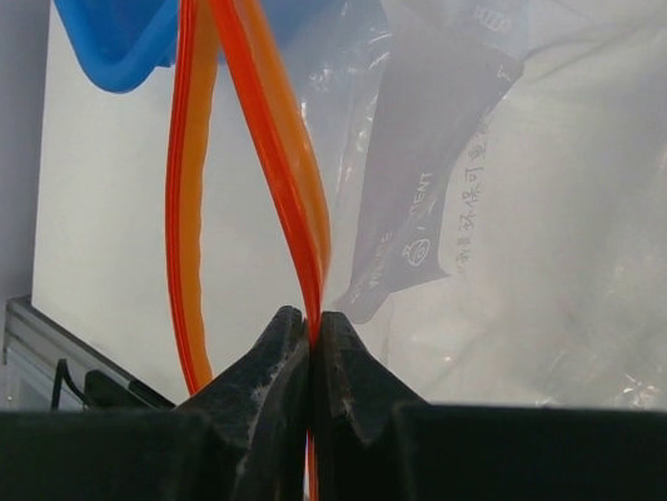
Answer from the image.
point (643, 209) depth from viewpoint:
27.3 cm
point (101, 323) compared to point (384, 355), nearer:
point (384, 355)
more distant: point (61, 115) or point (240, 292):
point (61, 115)
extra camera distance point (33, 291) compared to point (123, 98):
13.6 cm
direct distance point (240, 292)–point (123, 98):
22.6 cm
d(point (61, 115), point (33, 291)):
21.9 cm
